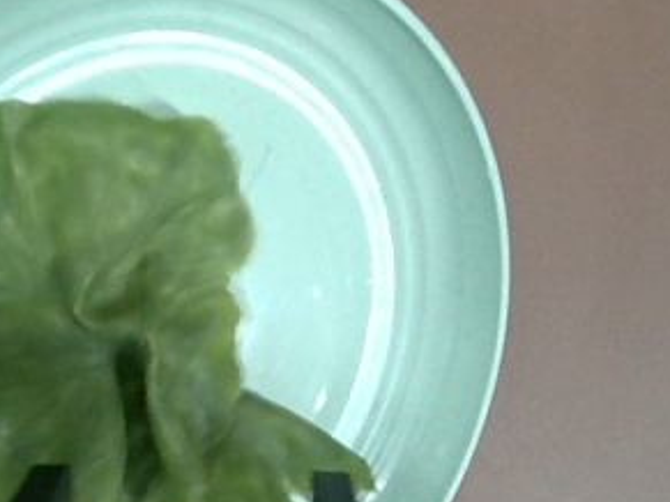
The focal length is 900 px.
If you measured straight from the plate at 445,176 to the spot at pixel 263,162 with a ruler, what would you get? Answer in a sentence. Answer: I get 0.053 metres.
Camera distance of the spot at pixel 632,134? Tell me briefly. Answer: Depth: 0.329 metres.
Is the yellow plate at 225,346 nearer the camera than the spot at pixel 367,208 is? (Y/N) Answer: I don't see the yellow plate anywhere in the frame.
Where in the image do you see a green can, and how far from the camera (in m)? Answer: I can't spot any green can.
Pick the farther one: the spot at pixel 219,160 or the spot at pixel 606,155. Tell me briefly. Answer: The spot at pixel 606,155, by depth.
